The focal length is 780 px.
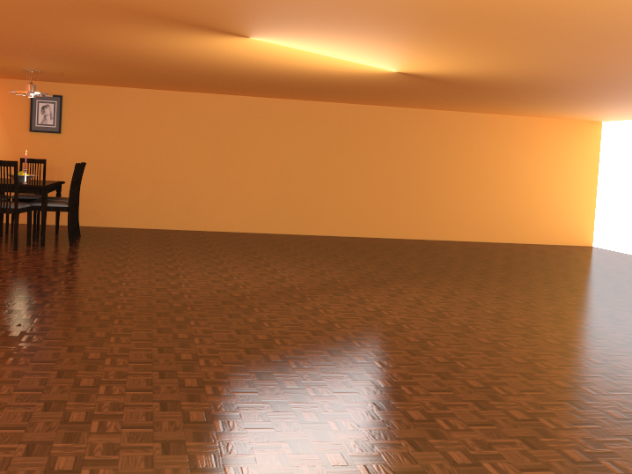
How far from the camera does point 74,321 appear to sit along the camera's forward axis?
4272mm

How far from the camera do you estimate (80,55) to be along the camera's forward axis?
635 cm

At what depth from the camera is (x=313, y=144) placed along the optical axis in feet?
32.6

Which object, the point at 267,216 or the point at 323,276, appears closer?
the point at 323,276

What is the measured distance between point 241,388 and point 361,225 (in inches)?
277

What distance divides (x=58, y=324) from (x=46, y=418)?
1512 mm

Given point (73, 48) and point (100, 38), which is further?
point (73, 48)

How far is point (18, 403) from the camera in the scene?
2.88 m

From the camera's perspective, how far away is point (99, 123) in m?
9.36

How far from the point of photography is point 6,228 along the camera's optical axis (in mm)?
8181

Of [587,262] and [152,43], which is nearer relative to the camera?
[152,43]

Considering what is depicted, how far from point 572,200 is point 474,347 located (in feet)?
23.4

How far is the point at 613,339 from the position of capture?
469cm

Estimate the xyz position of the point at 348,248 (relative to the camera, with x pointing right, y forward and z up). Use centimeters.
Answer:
(36, 872, -13)

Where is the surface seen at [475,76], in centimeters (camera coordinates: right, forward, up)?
(130, 633, 131)

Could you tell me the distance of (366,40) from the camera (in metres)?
4.78

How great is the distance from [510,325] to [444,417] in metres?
2.02

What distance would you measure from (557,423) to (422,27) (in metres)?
2.24

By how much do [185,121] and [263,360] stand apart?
250 inches

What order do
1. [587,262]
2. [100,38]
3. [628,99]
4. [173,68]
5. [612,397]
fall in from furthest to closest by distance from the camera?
[587,262], [628,99], [173,68], [100,38], [612,397]

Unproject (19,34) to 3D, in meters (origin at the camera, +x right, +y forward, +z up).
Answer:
(-2.08, 5.36, 1.41)

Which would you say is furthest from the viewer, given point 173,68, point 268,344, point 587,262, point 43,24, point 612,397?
point 587,262

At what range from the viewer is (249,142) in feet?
32.0
